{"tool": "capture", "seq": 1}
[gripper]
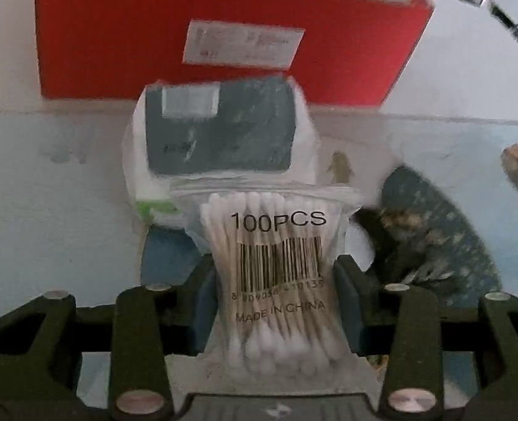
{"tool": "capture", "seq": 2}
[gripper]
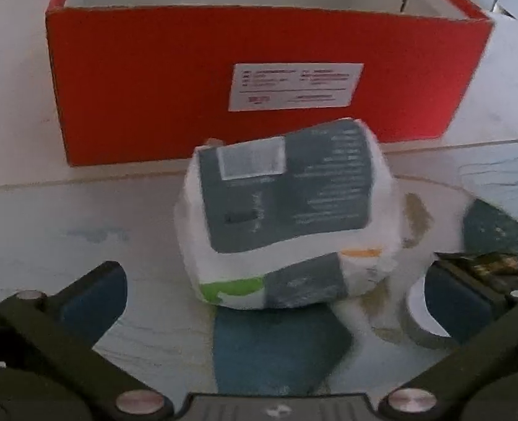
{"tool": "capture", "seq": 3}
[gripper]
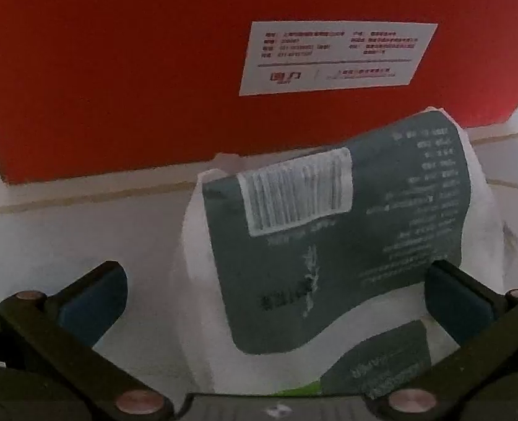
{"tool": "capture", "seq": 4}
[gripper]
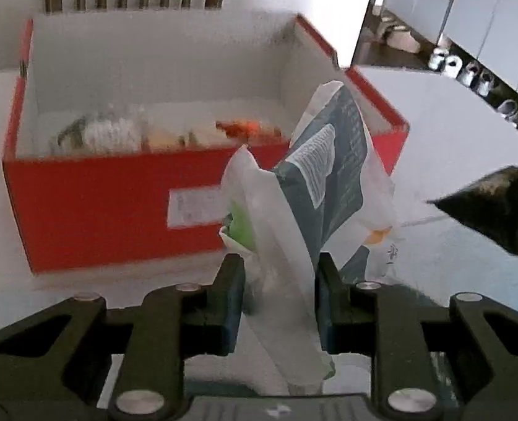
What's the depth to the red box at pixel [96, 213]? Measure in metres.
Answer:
0.281
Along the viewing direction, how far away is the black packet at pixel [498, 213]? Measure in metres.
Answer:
0.180
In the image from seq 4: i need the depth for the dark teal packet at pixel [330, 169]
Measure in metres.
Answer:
0.149
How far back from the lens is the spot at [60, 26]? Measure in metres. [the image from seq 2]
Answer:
0.201
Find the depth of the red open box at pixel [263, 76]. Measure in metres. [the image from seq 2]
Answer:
0.259
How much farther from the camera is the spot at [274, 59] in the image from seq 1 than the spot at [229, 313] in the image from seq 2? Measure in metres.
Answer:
0.091
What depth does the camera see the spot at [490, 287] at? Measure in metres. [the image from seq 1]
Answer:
0.304
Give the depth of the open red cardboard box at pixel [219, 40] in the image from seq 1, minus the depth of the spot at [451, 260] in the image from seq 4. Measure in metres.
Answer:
-0.097
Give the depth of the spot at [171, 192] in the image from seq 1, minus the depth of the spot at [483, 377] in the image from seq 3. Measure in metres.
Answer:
0.191
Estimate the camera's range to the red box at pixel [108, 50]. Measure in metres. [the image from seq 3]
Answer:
0.141
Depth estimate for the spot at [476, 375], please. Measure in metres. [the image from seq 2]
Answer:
0.065
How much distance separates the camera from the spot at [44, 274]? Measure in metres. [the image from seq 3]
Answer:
0.162
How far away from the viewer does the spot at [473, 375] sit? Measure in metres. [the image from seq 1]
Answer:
0.256
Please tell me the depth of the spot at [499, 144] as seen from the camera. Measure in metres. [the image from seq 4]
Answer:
0.556
